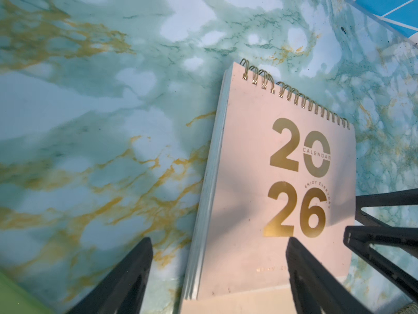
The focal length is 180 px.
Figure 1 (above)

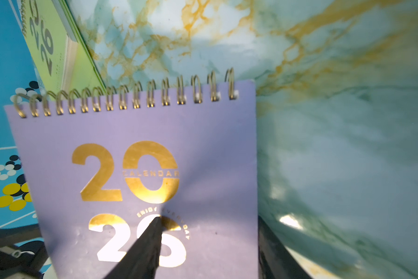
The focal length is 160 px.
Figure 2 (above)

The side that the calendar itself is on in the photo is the left.
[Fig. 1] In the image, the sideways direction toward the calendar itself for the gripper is right.
